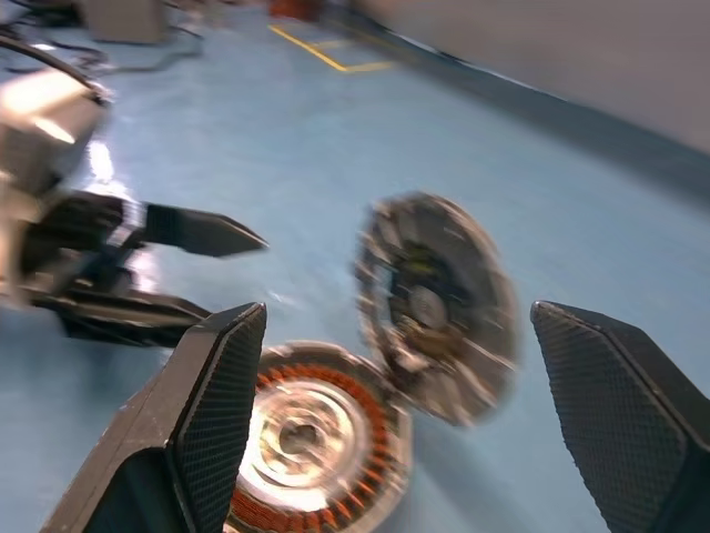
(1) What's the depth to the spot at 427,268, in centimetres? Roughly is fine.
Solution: 16 centimetres
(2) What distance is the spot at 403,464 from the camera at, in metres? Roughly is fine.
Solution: 0.17 metres
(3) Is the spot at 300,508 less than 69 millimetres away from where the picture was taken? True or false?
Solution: false
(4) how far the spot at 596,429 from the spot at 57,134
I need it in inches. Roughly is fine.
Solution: 8 inches
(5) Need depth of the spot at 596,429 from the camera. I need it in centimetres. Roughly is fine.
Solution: 8 centimetres
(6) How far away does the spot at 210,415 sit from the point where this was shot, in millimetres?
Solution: 71 millimetres
